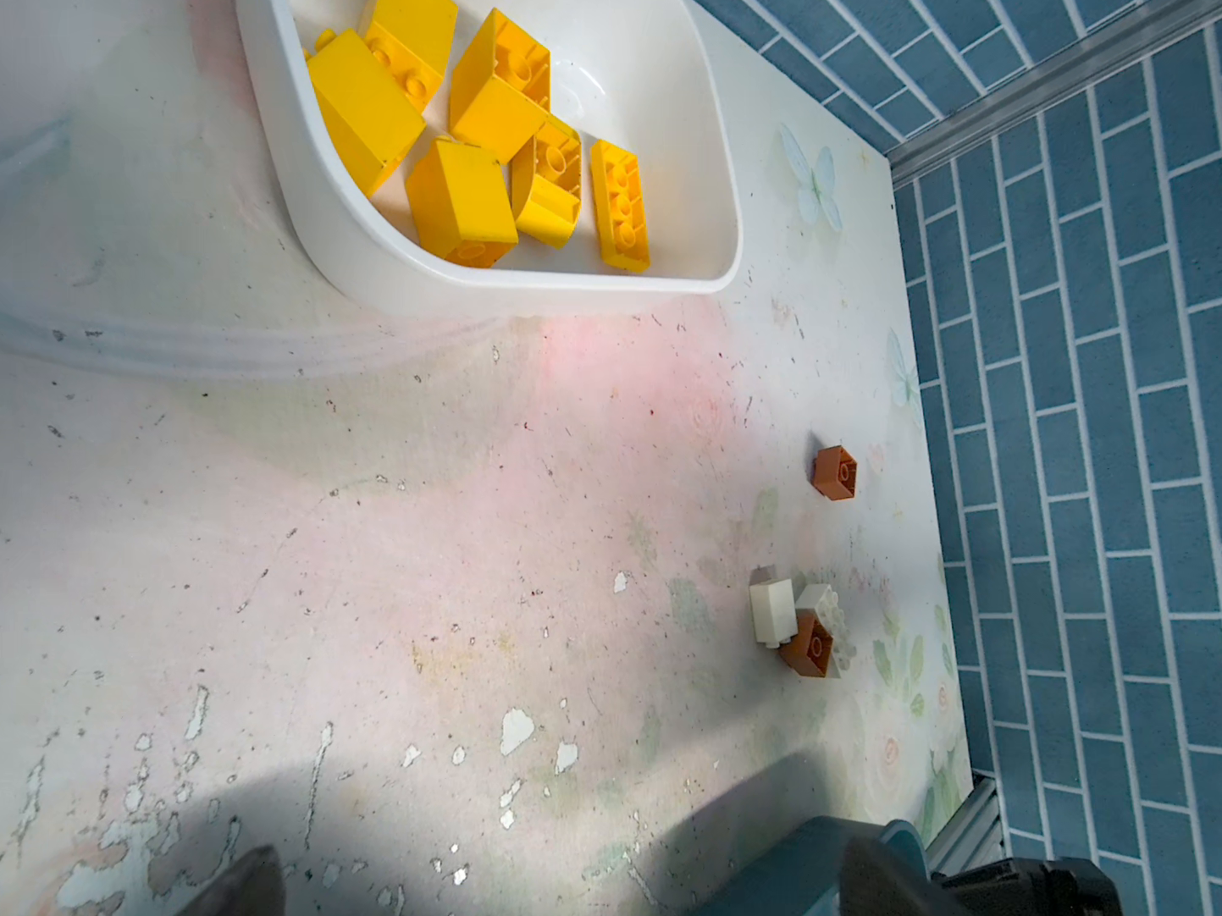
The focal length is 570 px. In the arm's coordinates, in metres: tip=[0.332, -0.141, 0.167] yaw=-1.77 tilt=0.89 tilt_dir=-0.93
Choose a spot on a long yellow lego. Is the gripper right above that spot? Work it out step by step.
Long yellow lego: at (455, 184)
Going straight down, the gripper lands at: (285, 740)
Error right in the image ~ 0.043 m
Error up in the image ~ 0.213 m
Image right, in the arm's axes = (cos(yaw), sin(yaw)) = (cos(-1.77), sin(-1.77)) = (-0.198, -0.980)
Image up, in the arm's axes = (-sin(yaw), cos(yaw)) = (0.980, -0.198)
Move = error right * image right + error up * image up = 0.043 * (-0.198, -0.980) + 0.213 * (0.980, -0.198) = (0.200, -0.084) m
Goal = tip + move = (0.332, -0.141) + (0.200, -0.084) = (0.532, -0.225) m
Length of the move = sqrt(0.200**2 + (-0.084)**2) = 0.217 m
Lined up (within 0.02 m)? 0.217 >= 0.02, so no
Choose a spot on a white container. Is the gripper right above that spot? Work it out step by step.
White container: at (635, 93)
Going straight down, the gripper lands at: (285, 740)
Error right in the image ~ 0.166 m
Error up in the image ~ 0.336 m
Image right, in the arm's axes = (cos(yaw), sin(yaw)) = (cos(-1.77), sin(-1.77)) = (-0.198, -0.980)
Image up, in the arm's axes = (-sin(yaw), cos(yaw)) = (0.980, -0.198)
Move = error right * image right + error up * image up = 0.166 * (-0.198, -0.980) + 0.336 * (0.980, -0.198) = (0.296, -0.229) m
Goal = tip + move = (0.332, -0.141) + (0.296, -0.229) = (0.628, -0.370) m
Length of the move = sqrt(0.296**2 + (-0.229)**2) = 0.374 m
Lined up (within 0.02 m)? 0.374 >= 0.02, so no
